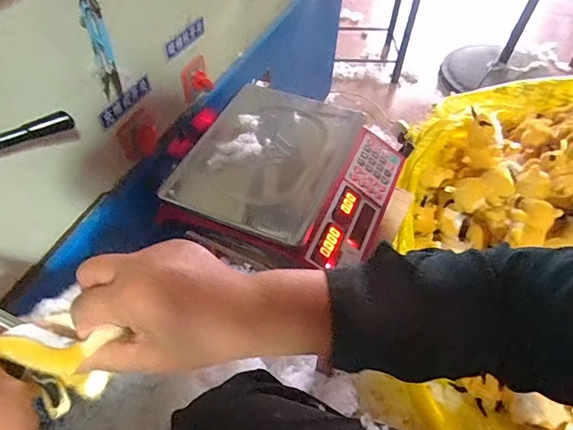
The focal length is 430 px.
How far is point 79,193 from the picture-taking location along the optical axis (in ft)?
1.797

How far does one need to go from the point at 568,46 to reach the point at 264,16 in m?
1.831

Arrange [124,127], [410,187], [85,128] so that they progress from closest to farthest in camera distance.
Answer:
[85,128]
[124,127]
[410,187]

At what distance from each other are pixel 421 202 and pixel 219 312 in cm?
97.1

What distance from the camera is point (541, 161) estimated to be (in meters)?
1.018

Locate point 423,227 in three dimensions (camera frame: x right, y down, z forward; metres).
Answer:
(0.358, 0.033, 1.129)

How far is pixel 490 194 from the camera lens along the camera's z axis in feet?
3.419

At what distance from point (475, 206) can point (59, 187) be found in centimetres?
92.4

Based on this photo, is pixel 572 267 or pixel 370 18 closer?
pixel 572 267

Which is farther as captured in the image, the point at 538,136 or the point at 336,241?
the point at 538,136

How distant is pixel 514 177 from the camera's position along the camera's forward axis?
103.2 centimetres

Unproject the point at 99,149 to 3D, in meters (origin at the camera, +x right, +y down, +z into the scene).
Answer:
(-0.244, -0.085, 0.561)

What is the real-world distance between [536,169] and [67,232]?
0.991 meters

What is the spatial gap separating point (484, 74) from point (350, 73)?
508 mm

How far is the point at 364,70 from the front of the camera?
66.24 inches

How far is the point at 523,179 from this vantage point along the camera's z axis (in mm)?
1016

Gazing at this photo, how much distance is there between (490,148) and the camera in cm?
108.7

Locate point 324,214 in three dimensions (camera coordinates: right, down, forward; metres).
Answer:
(0.056, -0.001, 0.634)

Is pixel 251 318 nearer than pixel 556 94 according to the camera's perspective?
Yes

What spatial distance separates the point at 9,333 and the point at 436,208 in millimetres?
1020

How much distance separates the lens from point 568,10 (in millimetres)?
2070

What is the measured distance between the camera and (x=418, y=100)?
1617 mm

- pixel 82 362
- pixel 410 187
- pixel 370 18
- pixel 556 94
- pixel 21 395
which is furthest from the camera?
pixel 370 18
